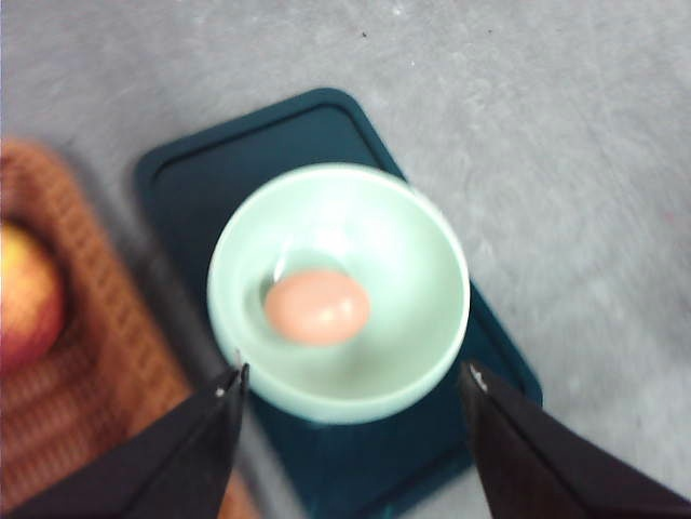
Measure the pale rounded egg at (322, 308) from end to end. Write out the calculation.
Physical span: about 6.5 cm
Opposite edges: (265, 308), (369, 308)
Span in pixels = 369 - 265 = 104 px
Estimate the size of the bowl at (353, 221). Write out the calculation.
Physical span: about 13.8 cm
Opposite edges: (207, 293), (469, 293)
Span in pixels = 469 - 207 = 262 px
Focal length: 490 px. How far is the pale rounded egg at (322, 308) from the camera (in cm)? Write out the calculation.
Depth = focal length * physical span / span in pixels = 490 * 6.5 / 104 = 30.6 cm
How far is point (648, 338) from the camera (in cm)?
34.7
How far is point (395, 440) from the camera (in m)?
0.292
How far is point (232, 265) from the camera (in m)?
0.263
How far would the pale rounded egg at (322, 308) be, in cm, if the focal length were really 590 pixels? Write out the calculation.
Depth = focal length * physical span / span in pixels = 590 * 6.5 / 104 = 36.9 cm
